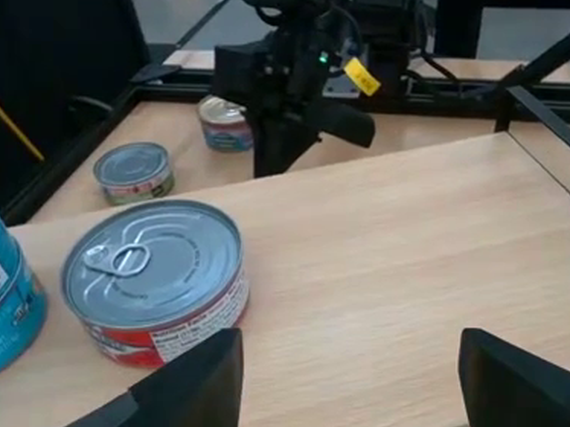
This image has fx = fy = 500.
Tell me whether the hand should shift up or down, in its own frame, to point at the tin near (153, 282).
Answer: Down.
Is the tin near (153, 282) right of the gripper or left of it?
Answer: Left.
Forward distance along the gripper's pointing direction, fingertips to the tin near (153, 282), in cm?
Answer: 11.8 centimeters.
